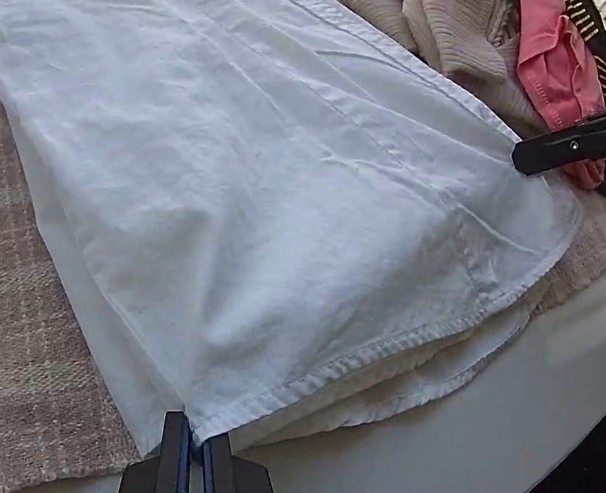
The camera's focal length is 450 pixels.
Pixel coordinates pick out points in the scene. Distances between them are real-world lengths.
- line length pixel 226,223 to pixel 431,69: 17.1 cm
- nearest pick (pixel 321,201, pixel 40,309): pixel 40,309
- 3D dist pixel 321,201 to pixel 14,227: 11.8 cm
